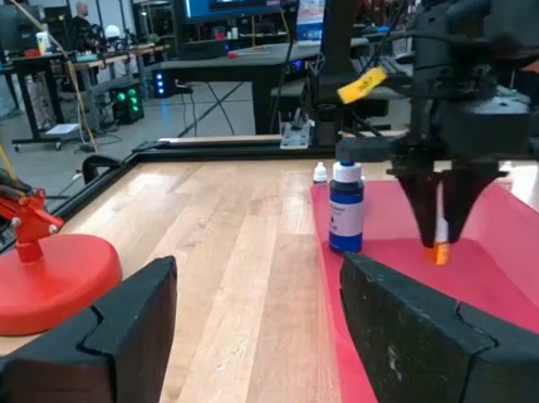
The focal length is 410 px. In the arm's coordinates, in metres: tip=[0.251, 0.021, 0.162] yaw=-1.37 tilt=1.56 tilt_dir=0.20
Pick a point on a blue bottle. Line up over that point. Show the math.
Blue bottle: at (347, 206)
Going straight down, the gripper lands: below the picture
Gap right in the picture: about 0.111 m
Gap up in the picture: about 0.289 m
Picture right, in the arm's axes = (cos(yaw), sin(yaw)) = (cos(-1.37), sin(-1.37)) = (0.199, -0.980)
Picture up, in the arm's axes = (-sin(yaw), cos(yaw)) = (0.980, 0.199)
Move = gap right * picture right + gap up * picture up = 0.111 * (0.199, -0.980) + 0.289 * (0.980, 0.199) = (0.305, -0.051) m
Target = tip + move = (0.251, 0.021) + (0.305, -0.051) = (0.556, -0.030) m
Distance to move = sqrt(0.305^2 + (-0.051)^2) = 0.309 m
Lined up before moving (within 0.02 m)? 0.309 >= 0.02, so no
